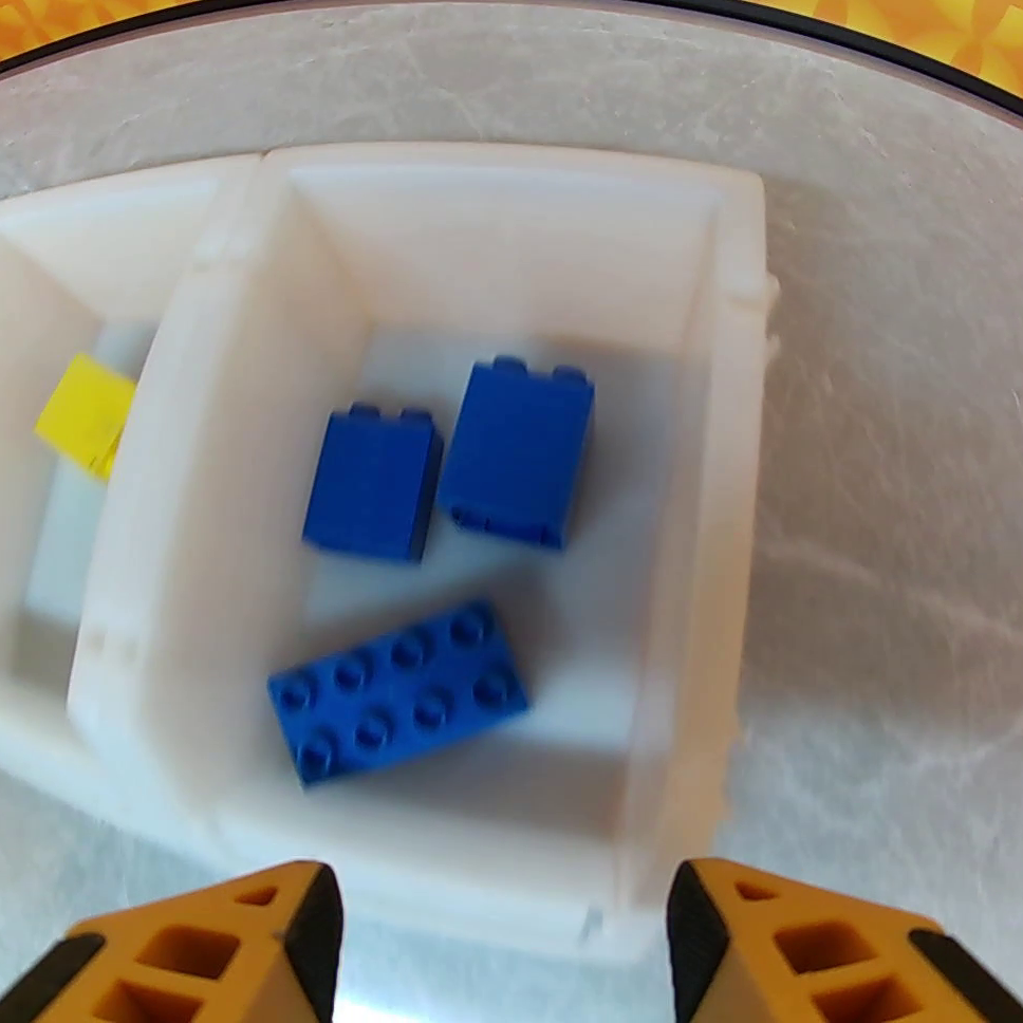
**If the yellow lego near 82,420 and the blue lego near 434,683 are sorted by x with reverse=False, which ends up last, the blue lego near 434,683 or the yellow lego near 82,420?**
the blue lego

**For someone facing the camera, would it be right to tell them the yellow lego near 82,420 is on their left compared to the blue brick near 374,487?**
no

